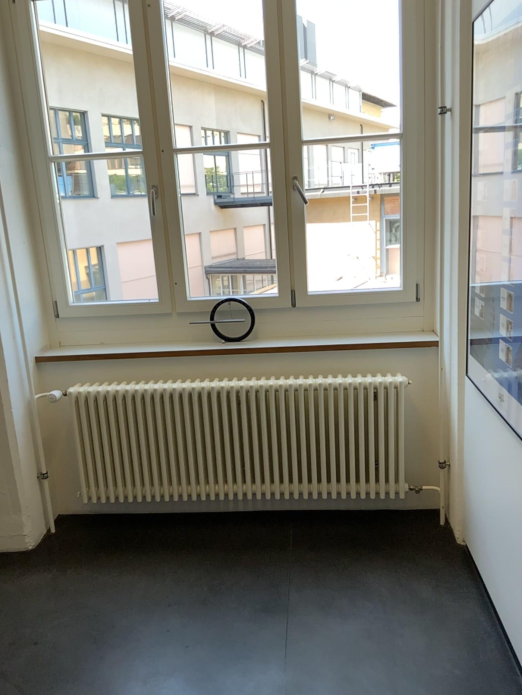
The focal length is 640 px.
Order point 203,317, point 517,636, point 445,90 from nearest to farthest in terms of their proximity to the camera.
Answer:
point 517,636, point 445,90, point 203,317

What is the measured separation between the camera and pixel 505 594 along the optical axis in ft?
6.97

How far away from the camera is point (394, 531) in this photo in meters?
3.00

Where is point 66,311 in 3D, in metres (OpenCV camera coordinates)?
(-1.01, -0.19, 3.31)

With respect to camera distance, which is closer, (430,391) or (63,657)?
(63,657)

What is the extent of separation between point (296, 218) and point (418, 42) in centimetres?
95

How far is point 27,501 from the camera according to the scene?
302cm

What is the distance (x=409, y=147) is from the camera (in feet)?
9.83

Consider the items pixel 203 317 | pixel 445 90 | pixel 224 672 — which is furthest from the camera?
pixel 203 317

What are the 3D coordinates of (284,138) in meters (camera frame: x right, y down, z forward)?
(0.11, -0.98, 2.99)

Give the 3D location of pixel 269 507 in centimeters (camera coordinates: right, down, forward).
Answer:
(4, 82, 323)

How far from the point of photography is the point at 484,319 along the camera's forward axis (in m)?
2.16

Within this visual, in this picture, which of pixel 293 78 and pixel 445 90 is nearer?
pixel 445 90

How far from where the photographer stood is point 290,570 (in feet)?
8.94

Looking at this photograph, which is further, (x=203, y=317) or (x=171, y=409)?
(x=203, y=317)

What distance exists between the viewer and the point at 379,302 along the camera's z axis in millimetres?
3180

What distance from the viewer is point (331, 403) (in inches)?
117

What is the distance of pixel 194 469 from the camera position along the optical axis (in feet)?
10.2

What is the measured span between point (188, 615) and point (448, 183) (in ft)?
6.54

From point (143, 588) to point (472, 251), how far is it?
6.27ft

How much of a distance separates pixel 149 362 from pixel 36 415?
0.63 m

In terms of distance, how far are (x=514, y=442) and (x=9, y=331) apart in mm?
2158

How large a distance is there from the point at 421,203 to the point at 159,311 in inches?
55.2
